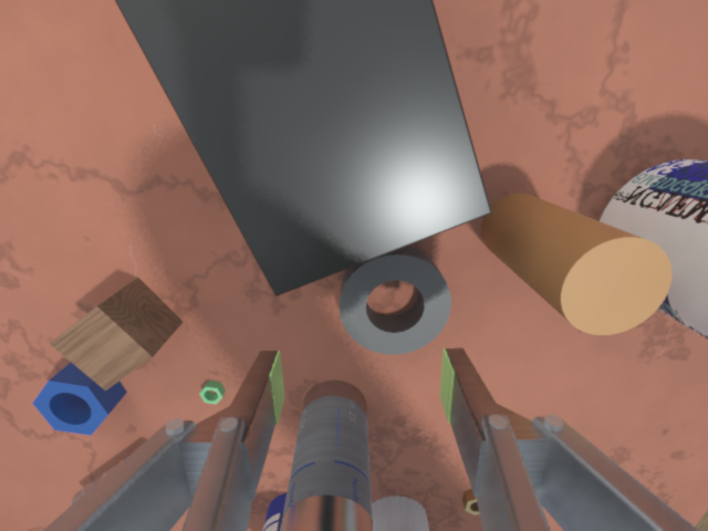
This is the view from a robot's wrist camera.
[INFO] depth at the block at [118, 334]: 18.2 centimetres
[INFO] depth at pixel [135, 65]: 17.1 centimetres
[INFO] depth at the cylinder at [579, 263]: 12.0 centimetres
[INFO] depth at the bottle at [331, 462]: 17.9 centimetres
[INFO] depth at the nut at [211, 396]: 23.8 centimetres
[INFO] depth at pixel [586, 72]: 17.3 centimetres
